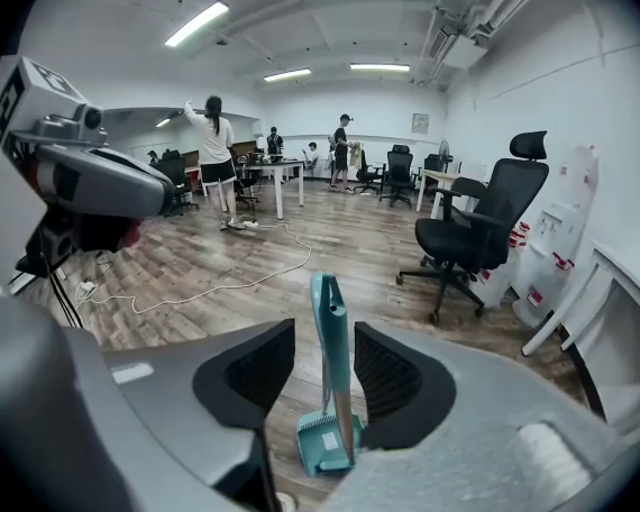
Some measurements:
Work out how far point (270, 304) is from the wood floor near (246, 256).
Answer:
~0.65 metres
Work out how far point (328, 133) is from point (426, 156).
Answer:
~2.91 metres
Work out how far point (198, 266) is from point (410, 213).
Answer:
~2.99 metres
